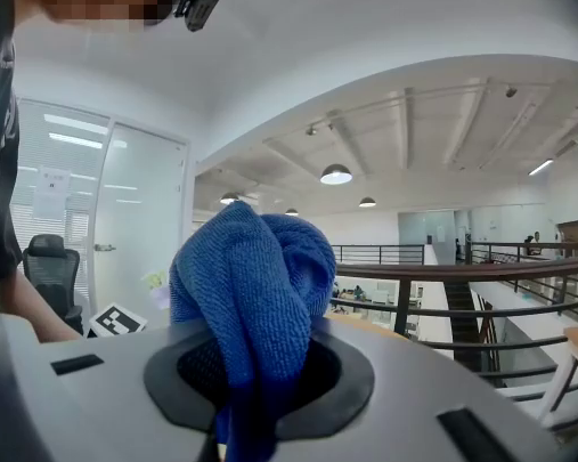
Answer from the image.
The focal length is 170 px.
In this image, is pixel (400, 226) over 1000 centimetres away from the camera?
nope
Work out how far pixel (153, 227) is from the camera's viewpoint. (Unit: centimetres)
154.0 centimetres
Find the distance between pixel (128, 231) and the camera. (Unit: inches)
52.0 inches
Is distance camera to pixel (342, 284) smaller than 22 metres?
yep
